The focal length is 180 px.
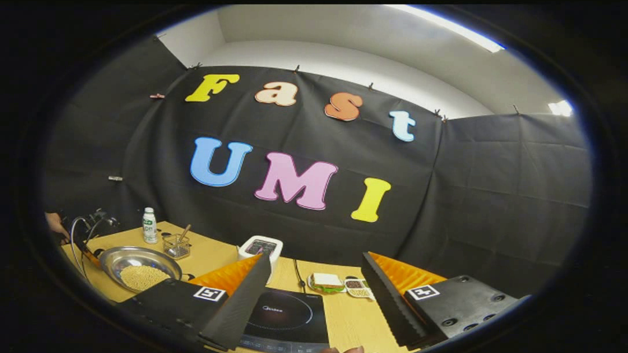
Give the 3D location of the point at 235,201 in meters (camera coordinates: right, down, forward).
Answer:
(-0.409, 0.137, 0.836)

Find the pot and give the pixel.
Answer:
(140,266)

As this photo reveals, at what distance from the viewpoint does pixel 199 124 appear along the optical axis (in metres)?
0.79

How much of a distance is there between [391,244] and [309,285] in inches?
23.04

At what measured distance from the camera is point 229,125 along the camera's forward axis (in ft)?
2.80

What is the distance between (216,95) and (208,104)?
0.258 ft

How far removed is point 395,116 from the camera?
0.91 m

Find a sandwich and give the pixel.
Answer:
(325, 282)

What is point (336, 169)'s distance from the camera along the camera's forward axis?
0.87 meters

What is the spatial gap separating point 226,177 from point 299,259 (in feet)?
2.06

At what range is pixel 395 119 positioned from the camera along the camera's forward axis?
2.978ft

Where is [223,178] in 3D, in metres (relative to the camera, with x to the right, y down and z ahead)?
(-0.487, 0.002, 0.850)

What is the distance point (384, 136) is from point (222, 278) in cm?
99.4

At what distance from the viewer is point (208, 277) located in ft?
0.26

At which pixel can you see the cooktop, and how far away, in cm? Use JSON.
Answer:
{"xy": [286, 320], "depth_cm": 28.6}

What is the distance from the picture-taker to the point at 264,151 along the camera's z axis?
2.824ft

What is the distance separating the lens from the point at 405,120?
90.9cm
